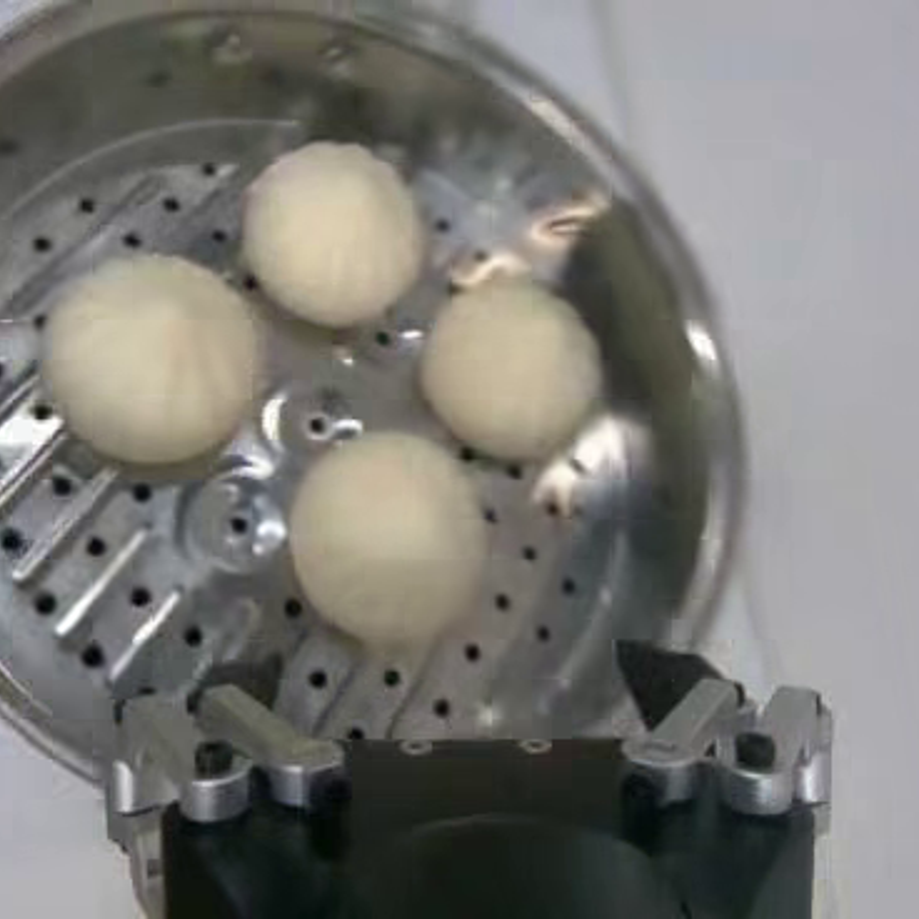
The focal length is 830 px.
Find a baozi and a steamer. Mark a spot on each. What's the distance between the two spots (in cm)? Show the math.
Baozi: at (390, 535), depth: about 26.7 cm
Steamer: at (116, 563), depth: about 28.4 cm
Difference across the image: about 9.6 cm
Depth difference = 28.4 - 26.7 = 1.7 cm
Distance = sqrt(difference across the image^2 + depth difference^2) = sqrt(9.6^2 + 1.7^2) = 9.7 cm
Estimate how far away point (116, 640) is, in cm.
27.6
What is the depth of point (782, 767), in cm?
14.9
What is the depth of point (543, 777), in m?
0.154
